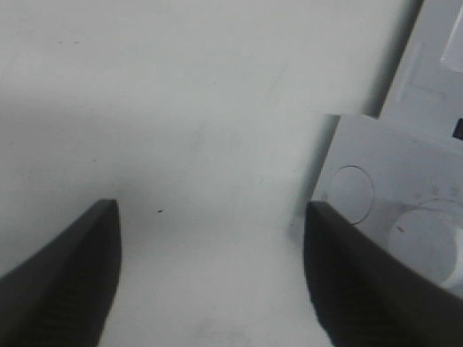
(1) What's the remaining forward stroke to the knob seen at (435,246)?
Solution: The approach-axis offset between the TCP and the knob seen at (435,246) is 3.0 inches.
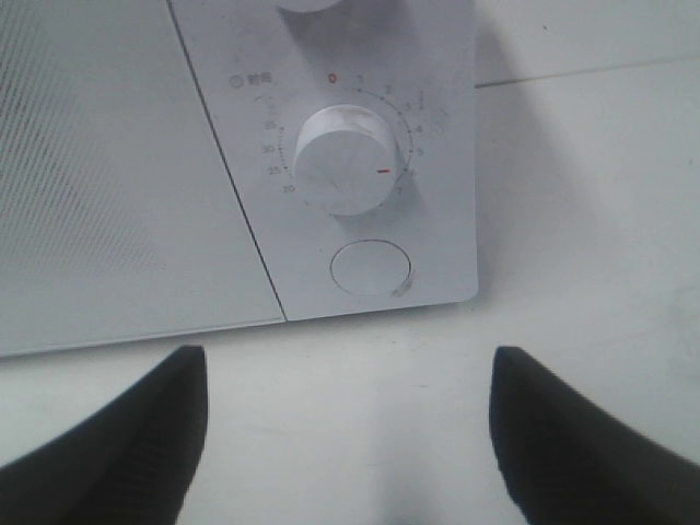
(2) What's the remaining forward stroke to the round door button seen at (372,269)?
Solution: The approach-axis offset between the TCP and the round door button seen at (372,269) is 4.7 inches.
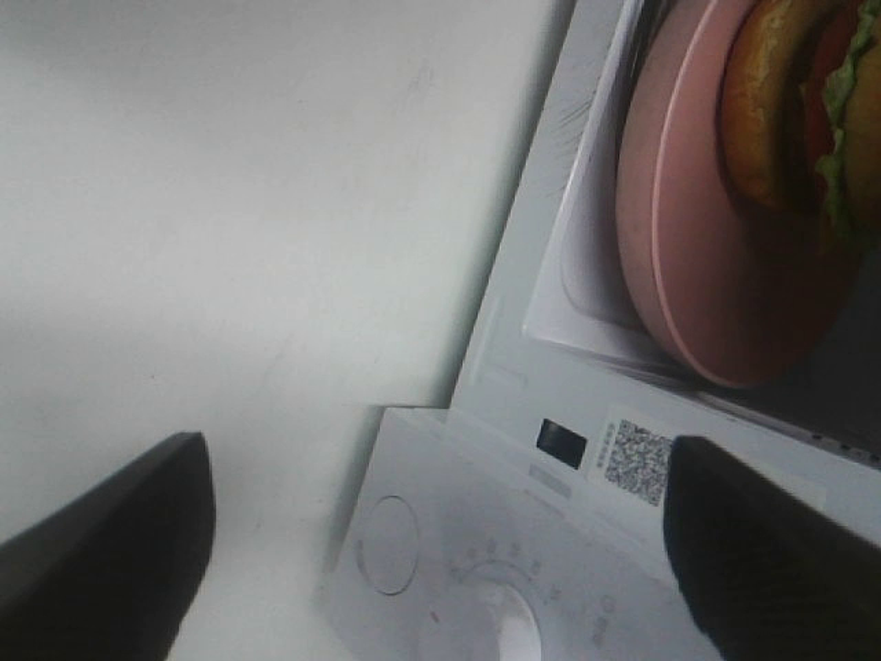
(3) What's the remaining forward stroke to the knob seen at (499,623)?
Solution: The approach-axis offset between the TCP and the knob seen at (499,623) is 2.4 inches.
